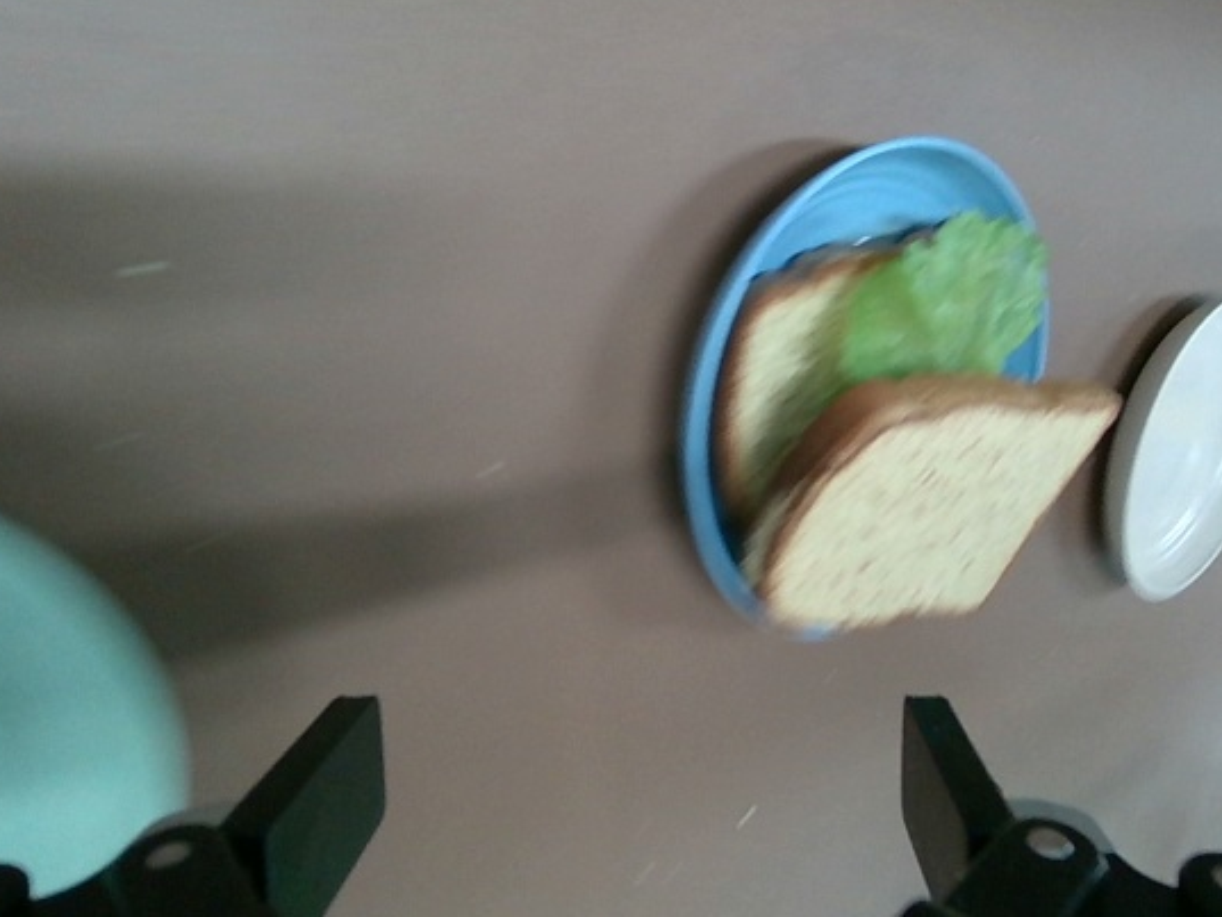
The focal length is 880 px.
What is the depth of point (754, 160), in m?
0.31
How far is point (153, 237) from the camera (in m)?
0.21
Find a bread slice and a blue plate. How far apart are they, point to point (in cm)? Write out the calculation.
Bread slice: at (909, 497), depth: about 31.2 cm
Blue plate: at (893, 187), depth: about 34.2 cm
Difference in the image plane: about 11.6 cm
Depth difference = 34.2 - 31.2 = 3.0 cm
Straight-line distance = sqrt(difference in the image plane^2 + depth difference^2) = sqrt(11.6^2 + 3.0^2) = 12.0 cm
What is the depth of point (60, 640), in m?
0.20
